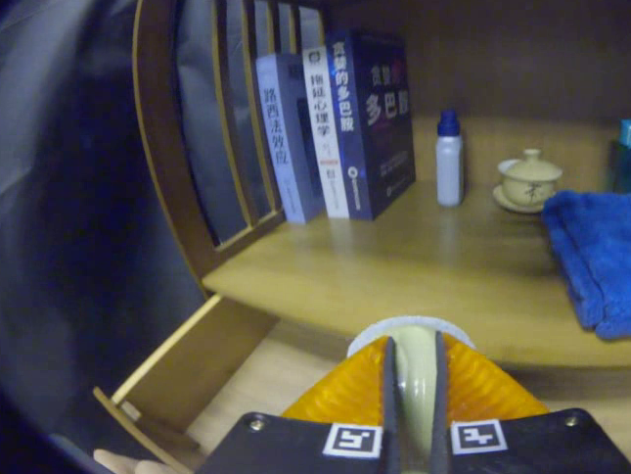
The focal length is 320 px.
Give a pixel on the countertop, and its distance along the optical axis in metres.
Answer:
(409, 275), 0.283 metres

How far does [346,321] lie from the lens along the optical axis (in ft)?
0.81

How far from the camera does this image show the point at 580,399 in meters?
0.20

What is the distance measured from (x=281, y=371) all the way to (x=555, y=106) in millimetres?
542

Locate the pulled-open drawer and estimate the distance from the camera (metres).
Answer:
[203, 358], 0.317 metres

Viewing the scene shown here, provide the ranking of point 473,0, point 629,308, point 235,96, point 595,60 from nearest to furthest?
point 629,308 → point 595,60 → point 473,0 → point 235,96

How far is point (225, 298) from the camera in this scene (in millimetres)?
346

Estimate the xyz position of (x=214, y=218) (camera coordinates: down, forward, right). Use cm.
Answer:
(-4.2, 69.6, -22.9)

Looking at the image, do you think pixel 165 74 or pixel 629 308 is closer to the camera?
pixel 629 308

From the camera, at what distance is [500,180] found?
42.2 cm

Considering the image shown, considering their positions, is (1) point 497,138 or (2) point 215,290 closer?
(2) point 215,290

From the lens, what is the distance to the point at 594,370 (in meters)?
0.14

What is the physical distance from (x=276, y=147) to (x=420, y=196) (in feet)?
0.71

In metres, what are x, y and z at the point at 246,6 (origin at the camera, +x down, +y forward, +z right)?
(-0.321, 0.299, -0.121)

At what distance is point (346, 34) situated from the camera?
11.38 inches

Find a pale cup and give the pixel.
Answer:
(416, 363)

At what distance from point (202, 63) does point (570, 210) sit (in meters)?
0.68

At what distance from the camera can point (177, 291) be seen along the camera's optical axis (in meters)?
0.67

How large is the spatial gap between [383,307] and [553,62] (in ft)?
1.40

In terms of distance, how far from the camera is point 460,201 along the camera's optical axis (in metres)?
0.39
